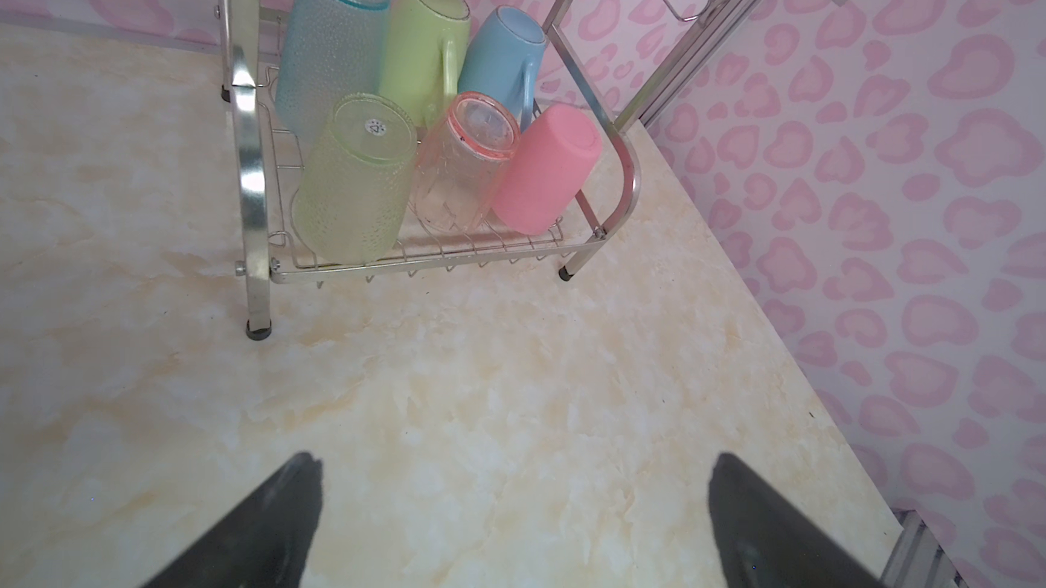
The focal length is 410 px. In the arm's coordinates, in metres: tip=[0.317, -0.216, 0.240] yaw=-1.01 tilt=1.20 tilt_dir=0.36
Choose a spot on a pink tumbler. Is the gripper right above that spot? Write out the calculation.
Pink tumbler: pixel (560, 146)
Where the gripper would land: (333, 557)
Offset right in the picture ≈ 0.088 m
Offset up in the picture ≈ 0.253 m
Picture right, in the arm's axes = (cos(yaw), sin(yaw)) = (cos(-1.01), sin(-1.01)) = (0.532, -0.847)
Picture up, in the arm's axes = (-sin(yaw), cos(yaw)) = (0.847, 0.532)
Move = offset right × picture right + offset up × picture up = 0.088 × (0.532, -0.847) + 0.253 × (0.847, 0.532) = (0.261, 0.060) m
New position = tip + move = (0.317, -0.216) + (0.261, 0.060) = (0.578, -0.156) m
Distance to move = √(0.261² + 0.060²) = 0.268 m
Lined up (within 0.02 m)? 0.268 ≥ 0.02, so no
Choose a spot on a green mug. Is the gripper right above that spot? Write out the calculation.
Green mug: pixel (427, 40)
Where the gripper would land: (333, 557)
Offset right in the picture ≈ -0.034 m (as if seen from straight overhead; perspective puts the point's pixel right of the landing spot)
Offset up in the picture ≈ 0.330 m
Picture right, in the arm's axes = (cos(yaw), sin(yaw)) = (cos(-1.01), sin(-1.01)) = (0.532, -0.847)
Picture up, in the arm's axes = (-sin(yaw), cos(yaw)) = (0.847, 0.532)
Move = offset right × picture right + offset up × picture up = -0.034 × (0.532, -0.847) + 0.330 × (0.847, 0.532) = (0.261, 0.204) m
New position = tip + move = (0.317, -0.216) + (0.261, 0.204) = (0.578, -0.012) m
Distance to move = √(0.261² + 0.204²) = 0.331 m
Lined up (within 0.02 m)? 0.331 ≥ 0.02, so no
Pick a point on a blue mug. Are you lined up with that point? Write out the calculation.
Blue mug: pixel (503, 55)
Where the gripper would land: (333, 557)
Offset right in the picture ≈ 0.039 m
Offset up in the picture ≈ 0.364 m
Picture right, in the arm's axes = (cos(yaw), sin(yaw)) = (cos(-1.01), sin(-1.01)) = (0.532, -0.847)
Picture up, in the arm's axes = (-sin(yaw), cos(yaw)) = (0.847, 0.532)
Move = offset right × picture right + offset up × picture up = 0.039 × (0.532, -0.847) + 0.364 × (0.847, 0.532) = (0.329, 0.161) m
New position = tip + move = (0.317, -0.216) + (0.329, 0.161) = (0.646, -0.055) m
Distance to move = √(0.329² + 0.161²) = 0.366 m
Lined up (within 0.02 m)? 0.366 ≥ 0.02, so no
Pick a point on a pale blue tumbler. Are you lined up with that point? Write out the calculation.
Pale blue tumbler: pixel (339, 20)
Where the gripper would land: (333, 557)
Offset right in the picture ≈ -0.093 m
Offset up in the picture ≈ 0.267 m
Picture right, in the arm's axes = (cos(yaw), sin(yaw)) = (cos(-1.01), sin(-1.01)) = (0.532, -0.847)
Picture up, in the arm's axes = (-sin(yaw), cos(yaw)) = (0.847, 0.532)
Move = offset right × picture right + offset up × picture up = -0.093 × (0.532, -0.847) + 0.267 × (0.847, 0.532) = (0.177, 0.221) m
New position = tip + move = (0.317, -0.216) + (0.177, 0.221) = (0.494, 0.005) m
Distance to move = √(0.177² + 0.221²) = 0.283 m
Lined up (within 0.02 m)? 0.283 ≥ 0.02, so no
